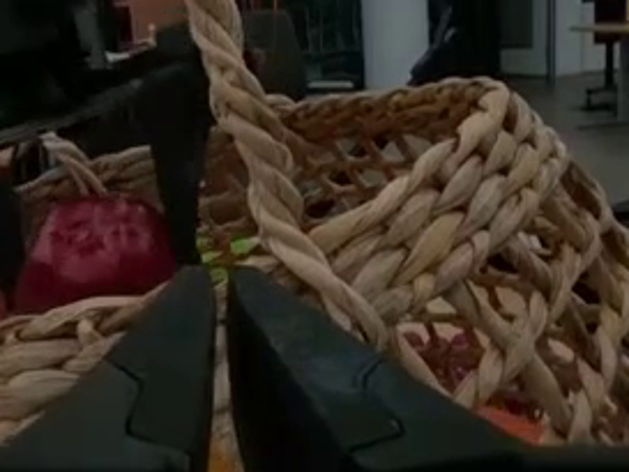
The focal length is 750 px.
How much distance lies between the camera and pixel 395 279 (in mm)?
153

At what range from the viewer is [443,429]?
66 mm

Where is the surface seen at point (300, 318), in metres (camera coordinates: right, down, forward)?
(-0.002, 0.009, 0.088)

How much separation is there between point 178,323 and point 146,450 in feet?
0.087

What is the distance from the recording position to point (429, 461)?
0.060m

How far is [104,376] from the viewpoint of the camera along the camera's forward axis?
0.221ft

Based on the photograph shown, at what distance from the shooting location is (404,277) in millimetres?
153

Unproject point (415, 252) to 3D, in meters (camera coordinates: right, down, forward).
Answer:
(0.019, 0.003, 0.155)

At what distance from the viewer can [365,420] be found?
0.067 m

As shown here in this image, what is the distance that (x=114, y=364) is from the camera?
0.231ft

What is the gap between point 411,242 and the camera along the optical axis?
157 millimetres

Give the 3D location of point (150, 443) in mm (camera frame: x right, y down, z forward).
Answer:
(-13, 16, 58)

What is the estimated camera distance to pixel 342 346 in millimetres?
81
